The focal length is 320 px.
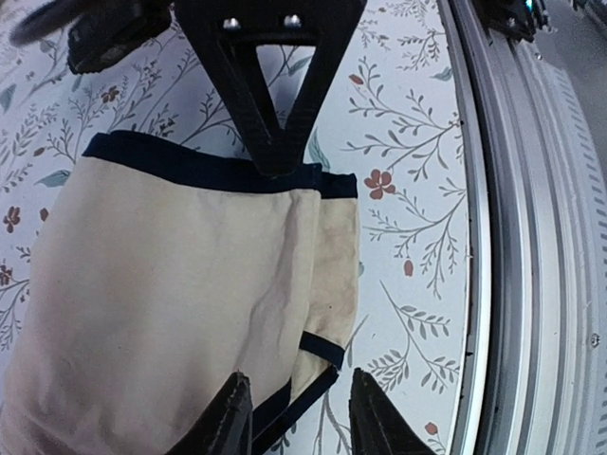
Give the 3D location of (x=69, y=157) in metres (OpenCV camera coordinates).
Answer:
(-0.144, -0.041, 0.164)

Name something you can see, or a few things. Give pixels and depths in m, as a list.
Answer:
- ribbed metal rail (531, 237): 0.177 m

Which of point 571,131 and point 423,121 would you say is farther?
point 571,131

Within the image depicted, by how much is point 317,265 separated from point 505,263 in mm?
130

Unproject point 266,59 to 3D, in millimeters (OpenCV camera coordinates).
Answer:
(-23, -112, 201)

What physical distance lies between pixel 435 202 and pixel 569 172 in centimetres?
14.5

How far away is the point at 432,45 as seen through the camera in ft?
0.747

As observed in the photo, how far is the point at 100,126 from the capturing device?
17.3cm

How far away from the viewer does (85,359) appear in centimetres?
12.0

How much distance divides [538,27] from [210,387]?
1.607ft

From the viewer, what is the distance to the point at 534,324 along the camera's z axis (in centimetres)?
15.7

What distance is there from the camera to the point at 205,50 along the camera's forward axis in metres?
0.102

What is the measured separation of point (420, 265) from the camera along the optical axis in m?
0.163

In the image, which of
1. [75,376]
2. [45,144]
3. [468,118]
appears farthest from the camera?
[468,118]

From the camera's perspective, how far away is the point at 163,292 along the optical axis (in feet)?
0.456

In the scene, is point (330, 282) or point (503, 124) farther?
point (503, 124)

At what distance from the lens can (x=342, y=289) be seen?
14.9cm
